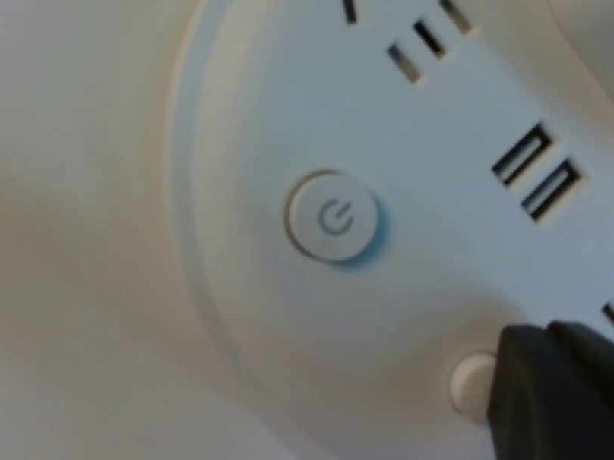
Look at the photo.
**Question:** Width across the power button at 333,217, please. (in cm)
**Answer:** 1.6

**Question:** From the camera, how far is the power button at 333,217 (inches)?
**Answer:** 4.4

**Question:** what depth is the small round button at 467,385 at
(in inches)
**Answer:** 4.7

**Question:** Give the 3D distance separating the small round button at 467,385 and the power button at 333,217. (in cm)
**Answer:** 3.8

